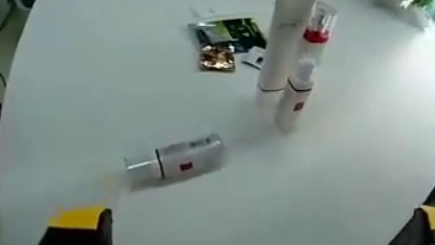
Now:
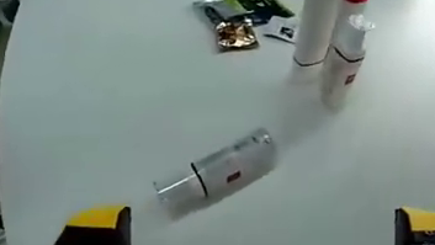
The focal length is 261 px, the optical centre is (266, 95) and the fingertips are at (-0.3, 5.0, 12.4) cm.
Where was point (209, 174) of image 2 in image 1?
[167, 161]
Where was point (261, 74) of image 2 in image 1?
[229, 93]
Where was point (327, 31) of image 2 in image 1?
[286, 64]
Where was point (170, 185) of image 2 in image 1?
[137, 163]
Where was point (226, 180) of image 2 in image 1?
[179, 167]
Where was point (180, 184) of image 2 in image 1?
[145, 164]
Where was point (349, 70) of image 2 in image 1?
[297, 99]
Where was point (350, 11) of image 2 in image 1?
[306, 49]
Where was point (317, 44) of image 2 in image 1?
[277, 75]
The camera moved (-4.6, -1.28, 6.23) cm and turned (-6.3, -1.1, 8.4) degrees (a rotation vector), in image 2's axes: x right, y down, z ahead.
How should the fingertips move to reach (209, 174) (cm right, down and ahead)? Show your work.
Match in image 1: (167, 161)
Lens distortion: too large to triangulate
Estimated depth ≈ 22.2 cm
Right of the camera ≈ -5.0 cm
Down from the camera ≈ 7.1 cm
From the fingertips = (right, down, depth) - fingertips = (-5.0, 7.1, 22.2) - (-0.3, 5.0, 12.4) = (-4.7, 2.1, 9.8) cm
Between the fingers? no
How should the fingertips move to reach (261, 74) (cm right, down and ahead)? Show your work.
Match in image 1: (229, 93)
Lens distortion: small
With the camera's turn undone = (229, 93) rotated by (6.3, 1.1, -8.4) degrees = (232, 69)
Shift in x = 232 - 261 = -29 px
Pixels from centre = 232 - 266 = -34 px
Depth = (focal length × move right - pixels from centre × move ahead) / shift = (261 × (-4.6) - (-34) × 6.23) / (-29) = (-1200.6 - (-211.82)) / (-29) = -988.78 / (-29) = 34.1 cm
Right of the camera ≈ -0.5 cm
Down from the camera ≈ -2.7 cm
From the fingertips = (right, down, depth) - fingertips = (-0.5, -2.7, 34.1) - (-0.3, 5.0, 12.4) = (-0.2, -7.7, 21.7) cm
Between the fingers? no
